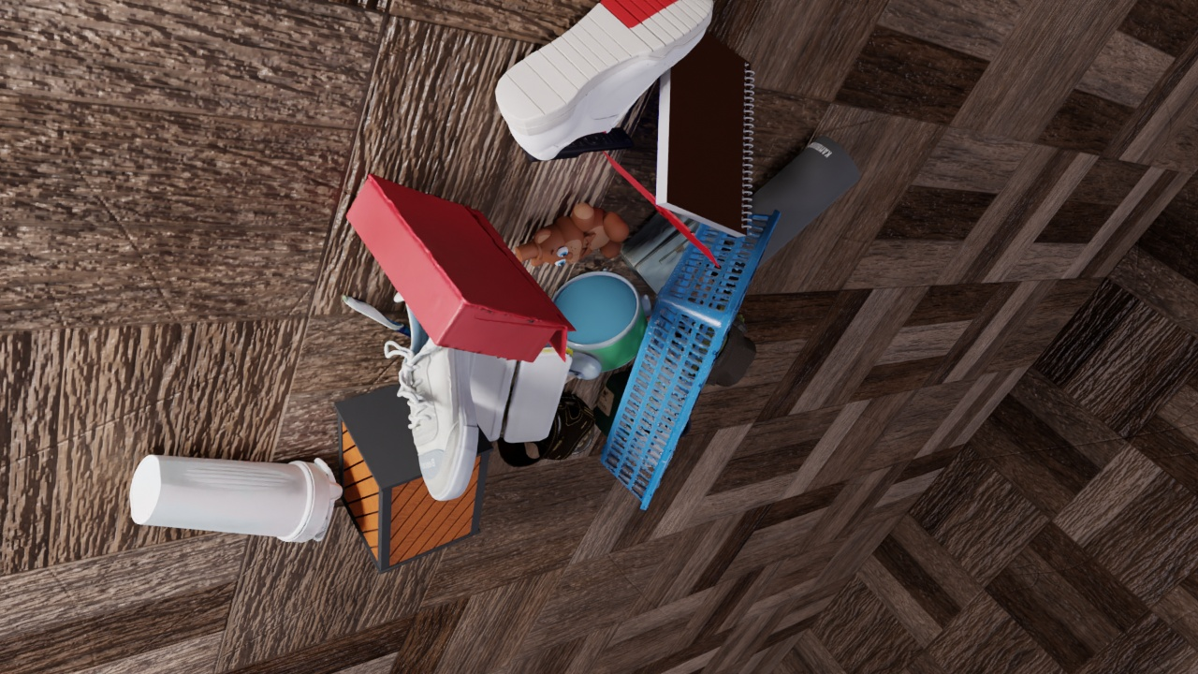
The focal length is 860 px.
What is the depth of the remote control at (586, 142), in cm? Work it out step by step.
Edge pixels: (550, 159), (632, 145)
Real span parallel to the image plane ≈ 9.2 cm
Span in pixels = √((632 − 550)² + (159 − 145)²) = 83 px
Distance = focal length × real span / span in pixels = 860 × 9.2 / 83 = 95.3 cm
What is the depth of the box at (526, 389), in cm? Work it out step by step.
Edge pixels: (469, 381), (566, 381)
Real span parallel to the image plane ≈ 12.1 cm
Span in pixels = 566 − 469 = 97 px
Distance = focal length × real span / span in pixels = 860 × 12.1 / 97 = 107.3 cm
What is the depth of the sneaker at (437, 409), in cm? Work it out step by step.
Edge pixels: (394, 342), (442, 502)
Real span parallel to the image plane ≈ 18.3 cm
Span in pixels = √((442 − 394)² + (502 − 342)²) = 167 px
Distance = focal length × real span / span in pixels = 860 × 18.3 / 167 = 94.2 cm
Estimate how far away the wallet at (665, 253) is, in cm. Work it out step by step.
Edge pixels: (696, 221), (652, 291)
Real span parallel to the image plane ≈ 10.9 cm
Span in pixels = √((696 − 652)² + (291 − 221)²) = 83 px
Distance = focal length × real span / span in pixels = 860 × 10.9 / 83 = 112.9 cm
